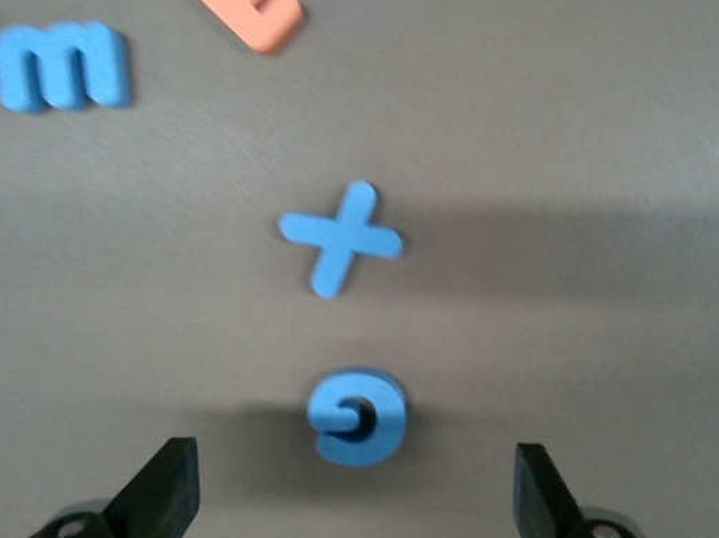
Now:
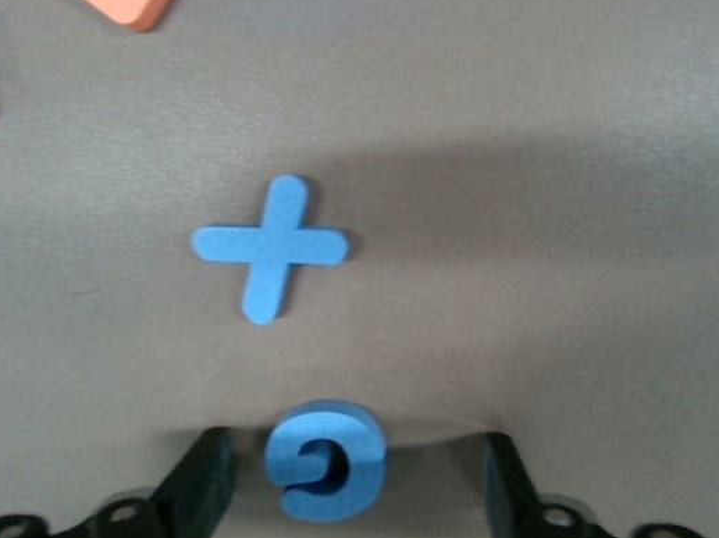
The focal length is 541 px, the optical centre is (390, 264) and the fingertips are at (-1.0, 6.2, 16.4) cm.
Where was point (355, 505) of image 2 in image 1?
[377, 454]
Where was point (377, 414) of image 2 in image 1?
[405, 385]
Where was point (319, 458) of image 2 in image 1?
[353, 412]
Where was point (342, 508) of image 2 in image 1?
[366, 455]
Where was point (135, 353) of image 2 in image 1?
[213, 309]
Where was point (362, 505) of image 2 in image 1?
[382, 455]
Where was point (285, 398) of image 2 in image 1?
[332, 360]
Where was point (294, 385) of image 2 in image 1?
[340, 351]
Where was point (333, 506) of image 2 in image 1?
[358, 453]
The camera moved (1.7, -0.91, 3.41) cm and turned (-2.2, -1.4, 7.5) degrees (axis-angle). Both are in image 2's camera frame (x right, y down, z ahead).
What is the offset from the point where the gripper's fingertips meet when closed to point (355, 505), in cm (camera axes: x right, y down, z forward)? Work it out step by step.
In image 1: (377, 454)
Lens distortion: small
Corrected for the turn = (377, 454) rotated by (2.2, 1.4, -7.5) degrees = (414, 430)
Parallax in y = 430 - 505 = -75 px
Pixels from centre = 430 - 264 = 166 px
Depth = (focal length * move down - pixels from centre * move ahead) / parallax = (541 * (-0.91) - 166 * 3.41) / (-75) = (-492.31 - 566.06) / (-75) = -1058.37 / (-75) = 14.1 cm
Right of the camera = (x - centre x) * depth / focal length = (355 - 390) * 14.1 / 541 = -0.9 cm
Down from the camera = (y - centre y) * depth / focal length = (505 - 264) * 14.1 / 541 = 6.3 cm
From the fingertips = (right, down, depth) - fingertips = (-0.9, 6.3, 14.1) - (-1.0, 6.2, 16.4) = (0.1, 0.1, -2.3) cm
Between the fingers? yes
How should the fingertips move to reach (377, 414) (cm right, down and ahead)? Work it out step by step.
In image 1: (405, 385)
Lens distortion: small
Corrected for the turn = (405, 385) rotated by (2.2, 1.4, -7.5) degrees = (432, 360)
Parallax in x = 432 - 377 = 55 px
Pixels from centre = 432 - 390 = 42 px
Depth = (focal length * move right - pixels from centre * move ahead) / parallax = (541 * 1.7 - 42 * 3.41) / 55 = (919.7 - 143.22) / 55 = 776.48 / 55 = 14.1 cm
Right of the camera = (x - centre x) * depth / focal length = (377 - 390) * 14.1 / 541 = -0.3 cm
Down from the camera = (y - centre y) * depth / focal length = (414 - 264) * 14.1 / 541 = 3.9 cm
From the fingertips = (right, down, depth) - fingertips = (-0.3, 3.9, 14.1) - (-1.0, 6.2, 16.4) = (0.7, -2.3, -2.3) cm
Between the fingers? no
